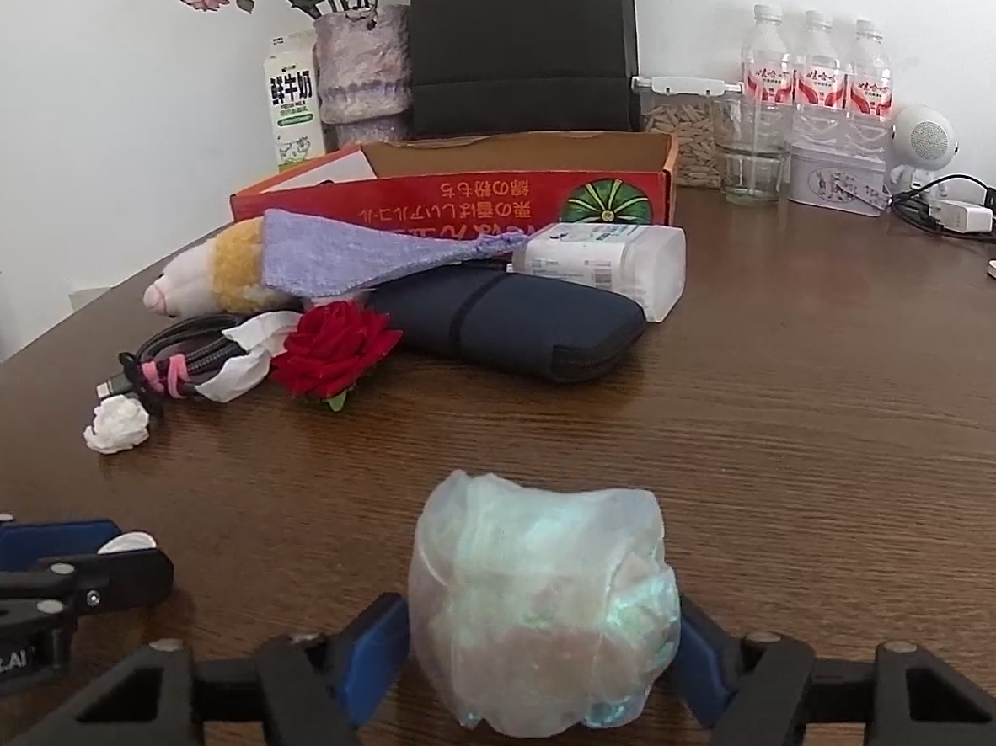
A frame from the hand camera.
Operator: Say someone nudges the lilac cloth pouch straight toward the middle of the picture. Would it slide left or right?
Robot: right
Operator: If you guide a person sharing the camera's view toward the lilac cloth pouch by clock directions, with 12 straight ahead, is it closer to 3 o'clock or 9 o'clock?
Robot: 9 o'clock
